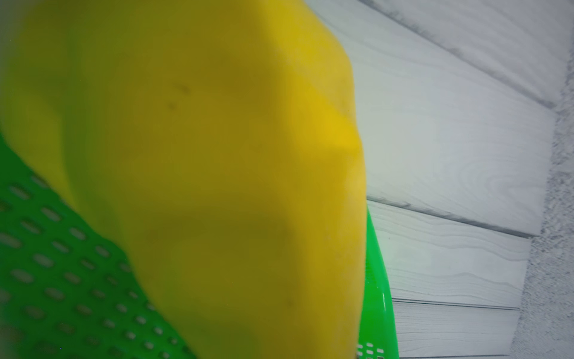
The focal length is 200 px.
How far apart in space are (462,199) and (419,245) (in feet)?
0.190

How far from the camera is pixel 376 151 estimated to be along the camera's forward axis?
6.43 inches

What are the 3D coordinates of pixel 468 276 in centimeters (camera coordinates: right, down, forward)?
(21.0, 10.1, 23.5)

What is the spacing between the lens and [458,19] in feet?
0.462

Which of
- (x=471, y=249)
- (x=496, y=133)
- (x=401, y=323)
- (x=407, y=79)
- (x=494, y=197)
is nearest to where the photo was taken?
(x=407, y=79)

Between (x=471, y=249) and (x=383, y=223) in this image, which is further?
(x=471, y=249)

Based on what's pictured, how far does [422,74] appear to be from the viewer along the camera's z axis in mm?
148

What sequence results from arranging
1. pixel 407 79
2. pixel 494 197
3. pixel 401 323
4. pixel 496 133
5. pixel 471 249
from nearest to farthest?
pixel 407 79
pixel 496 133
pixel 494 197
pixel 471 249
pixel 401 323

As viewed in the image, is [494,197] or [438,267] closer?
[494,197]

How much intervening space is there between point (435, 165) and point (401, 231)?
0.214 ft

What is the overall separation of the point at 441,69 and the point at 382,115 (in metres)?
0.053

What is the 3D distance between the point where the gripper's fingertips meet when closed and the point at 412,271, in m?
0.192

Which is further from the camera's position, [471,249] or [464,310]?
[464,310]

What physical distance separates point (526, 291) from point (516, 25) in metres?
0.308

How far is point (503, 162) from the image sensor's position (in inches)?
7.37

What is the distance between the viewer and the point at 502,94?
0.165 metres

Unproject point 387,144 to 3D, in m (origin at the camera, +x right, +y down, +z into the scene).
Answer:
(0.078, -0.029, 0.162)

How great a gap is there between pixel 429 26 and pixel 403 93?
0.140 ft

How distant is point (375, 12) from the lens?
131 mm

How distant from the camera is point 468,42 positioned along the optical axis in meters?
0.147

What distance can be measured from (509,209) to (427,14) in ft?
0.667

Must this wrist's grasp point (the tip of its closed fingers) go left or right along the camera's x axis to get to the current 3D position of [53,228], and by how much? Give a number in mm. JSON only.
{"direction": "left", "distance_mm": 101}

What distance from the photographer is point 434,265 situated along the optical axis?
22.2 centimetres

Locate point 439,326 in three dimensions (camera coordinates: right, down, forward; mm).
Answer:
(197, 177, 264)

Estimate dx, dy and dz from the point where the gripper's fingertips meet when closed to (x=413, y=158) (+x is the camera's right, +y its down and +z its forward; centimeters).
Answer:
(10.3, -7.0, 7.3)

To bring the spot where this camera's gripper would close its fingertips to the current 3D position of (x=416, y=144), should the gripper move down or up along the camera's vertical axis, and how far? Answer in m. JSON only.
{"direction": "up", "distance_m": 0.081}

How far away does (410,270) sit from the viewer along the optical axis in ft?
0.733
